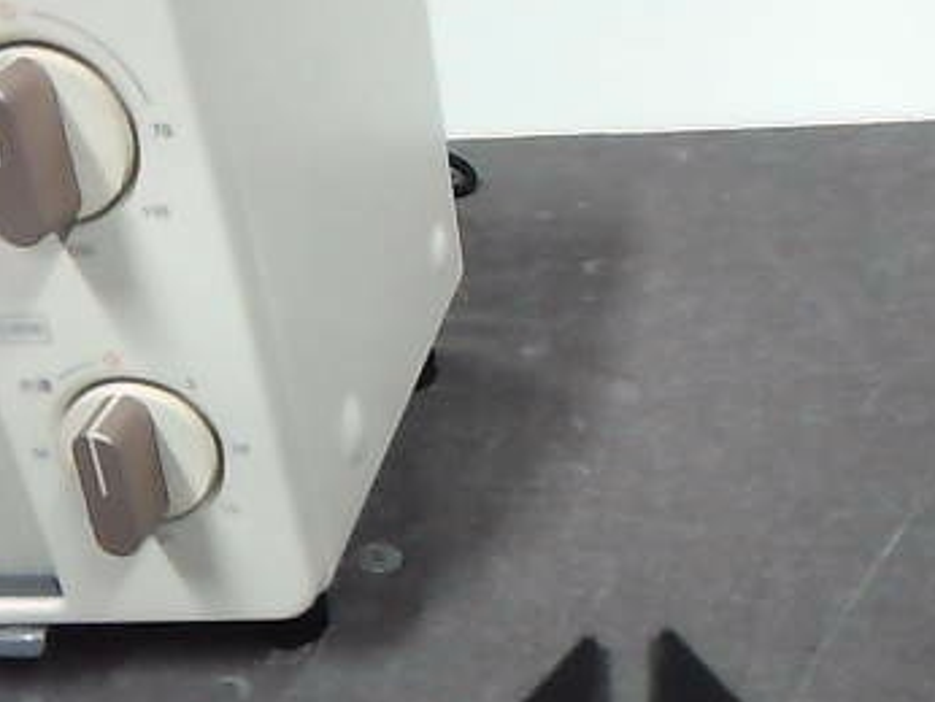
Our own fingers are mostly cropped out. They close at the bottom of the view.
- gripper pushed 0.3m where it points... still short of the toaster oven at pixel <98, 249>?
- no
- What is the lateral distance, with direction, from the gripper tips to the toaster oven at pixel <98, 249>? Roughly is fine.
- 0.11m to the left
